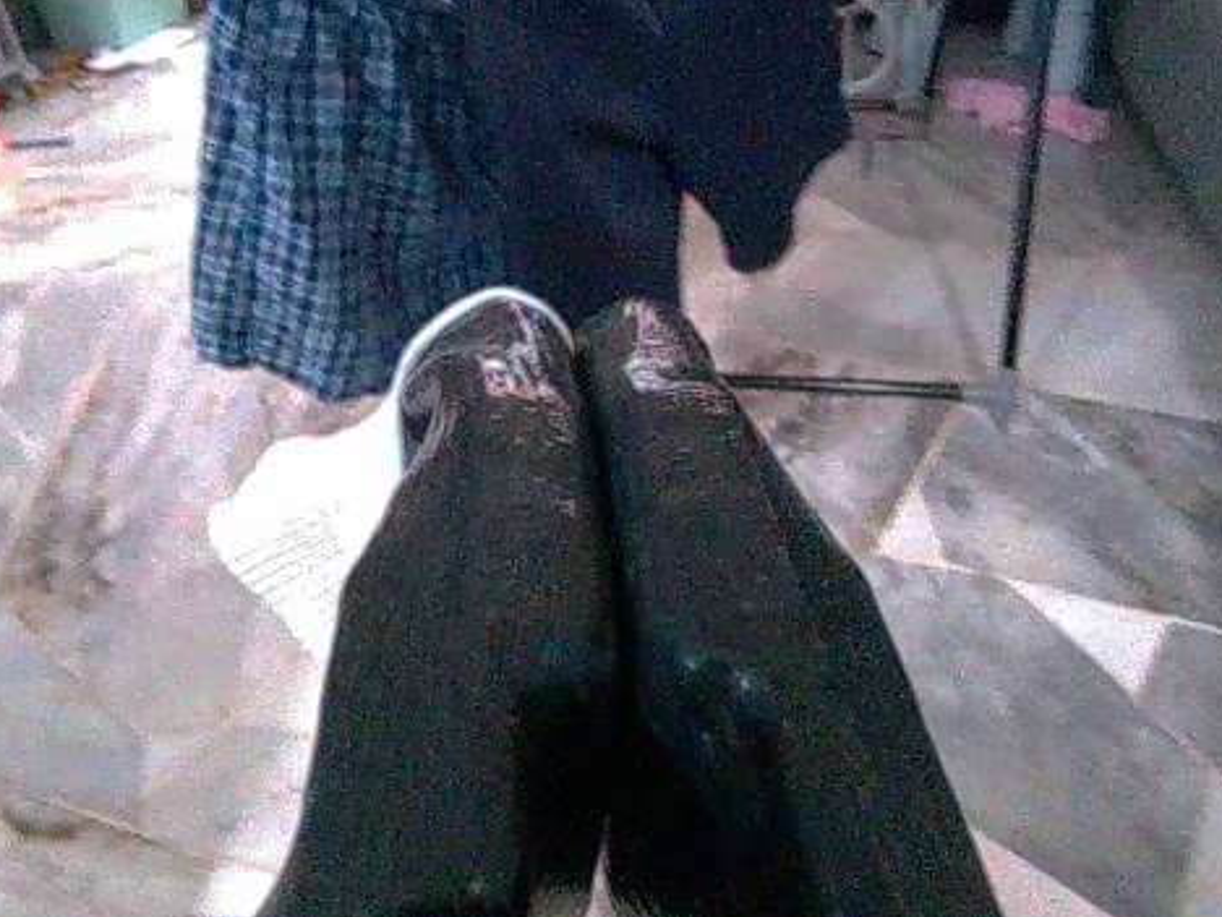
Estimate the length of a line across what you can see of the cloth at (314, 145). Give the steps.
True span ≈ 15.8 cm
Opposite edges: (204, 139), (472, 155)
Span in pixels = sqrt((472 - 204)^2 + (155 - 139)^2) = 268 px
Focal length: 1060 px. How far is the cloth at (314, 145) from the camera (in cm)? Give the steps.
Depth = focal length * true span / span in pixels = 1060 * 15.8 / 268 = 62.5 cm
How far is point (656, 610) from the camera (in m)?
0.060
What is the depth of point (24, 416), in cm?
134.2
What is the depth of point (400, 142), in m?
0.617
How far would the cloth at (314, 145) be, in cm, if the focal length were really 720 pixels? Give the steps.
Depth = focal length * true span / span in pixels = 720 * 15.8 / 268 = 42.4 cm
